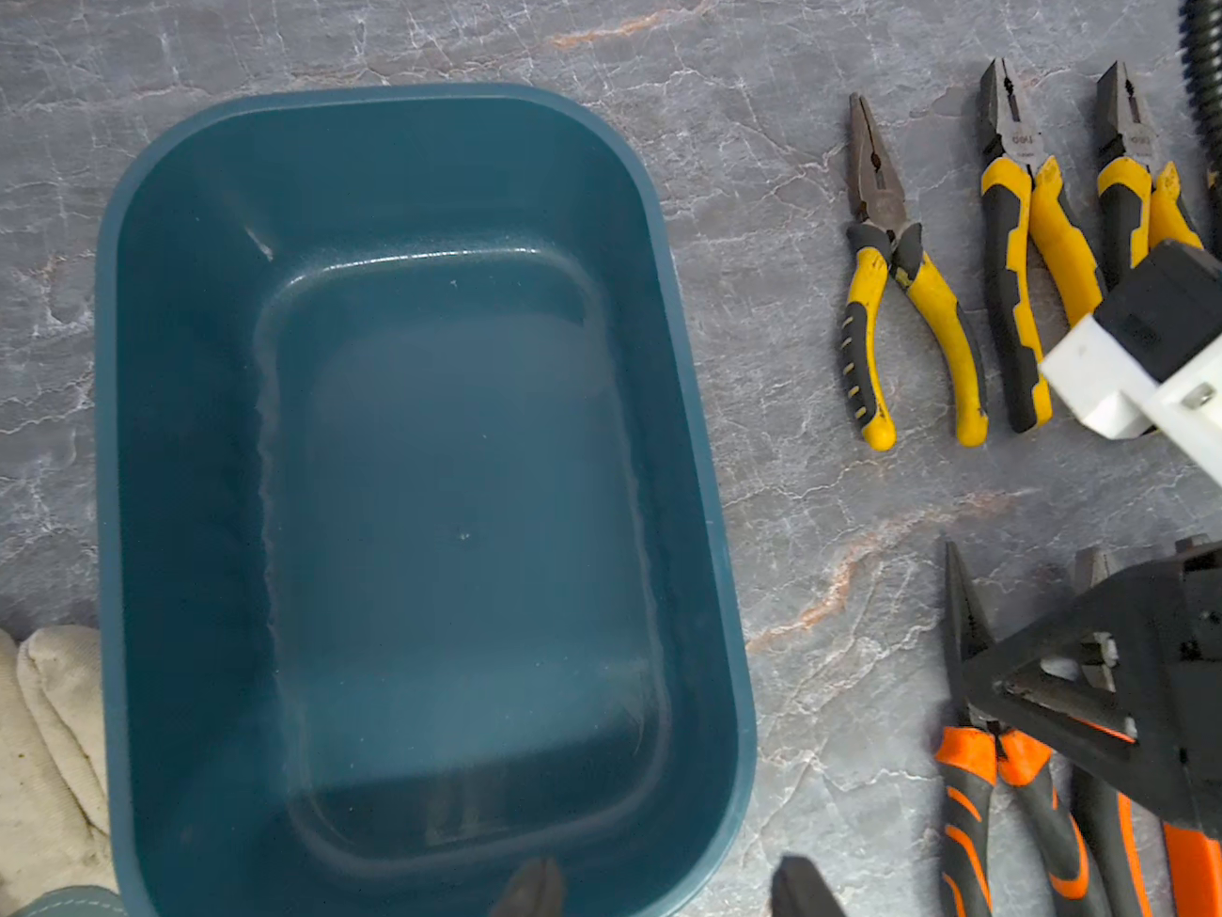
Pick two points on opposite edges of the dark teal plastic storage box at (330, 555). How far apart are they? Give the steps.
Real size ≈ 16.5 cm
Edge pixels: (102, 569), (722, 533)
Size in the image = sqrt((722 - 102)^2 + (569 - 533)^2) = 621 px
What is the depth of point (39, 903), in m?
0.196
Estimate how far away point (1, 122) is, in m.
0.250
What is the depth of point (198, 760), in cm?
18.1
